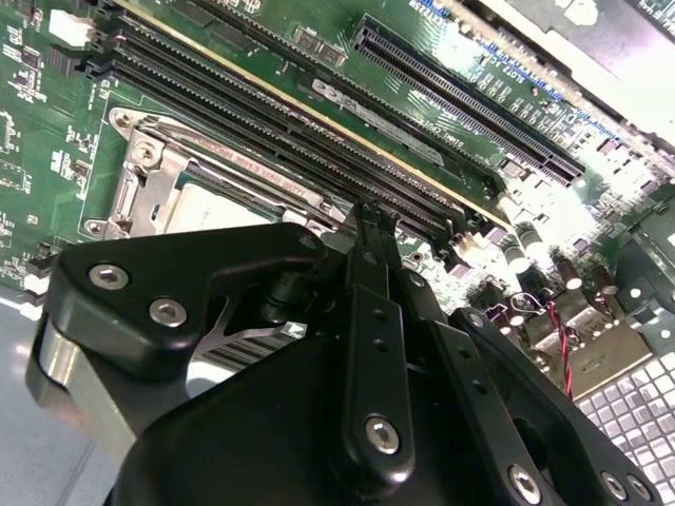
Please determine whether the surface at [109, 138] is closer to the camera than the surface at [59, 322].
=> No
Please determine whether the cpu at [206, 214] is closer to the camera than the surface at [541, 417].
=> No
Please determine whether the surface at [212, 120] is closer to the camera than the surface at [579, 304].
=> Yes
Please determine whether the surface at [617, 279] is closer to the camera than the surface at [484, 237].
=> No
What's the 3D distance the cpu at [206, 214] to the surface at [579, 304]?
=> They're about 16 cm apart.
